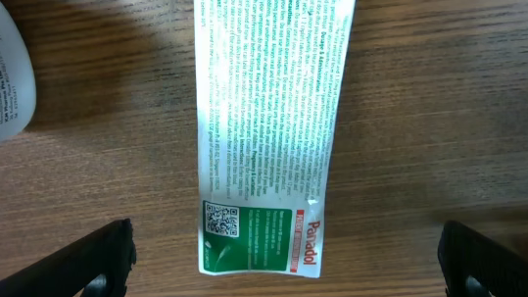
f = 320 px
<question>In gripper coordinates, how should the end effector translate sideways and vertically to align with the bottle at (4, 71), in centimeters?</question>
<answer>10.1 cm left, then 4.0 cm up.</answer>
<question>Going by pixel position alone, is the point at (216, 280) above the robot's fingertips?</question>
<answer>No.</answer>
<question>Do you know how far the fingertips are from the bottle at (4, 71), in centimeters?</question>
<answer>11.5 cm.</answer>
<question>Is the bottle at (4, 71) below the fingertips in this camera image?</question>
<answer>No.</answer>
